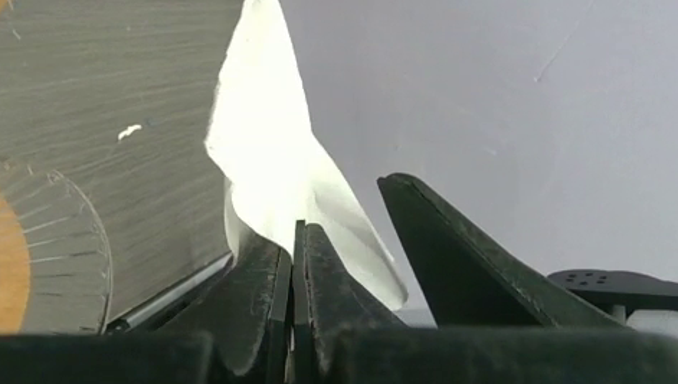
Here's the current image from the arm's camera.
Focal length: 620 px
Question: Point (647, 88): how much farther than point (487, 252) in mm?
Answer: About 483 millimetres

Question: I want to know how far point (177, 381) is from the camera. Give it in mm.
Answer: About 34 millimetres

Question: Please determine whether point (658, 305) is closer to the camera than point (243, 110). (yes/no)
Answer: No

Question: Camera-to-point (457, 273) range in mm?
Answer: About 184 millimetres

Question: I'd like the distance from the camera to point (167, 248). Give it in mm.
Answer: About 585 millimetres

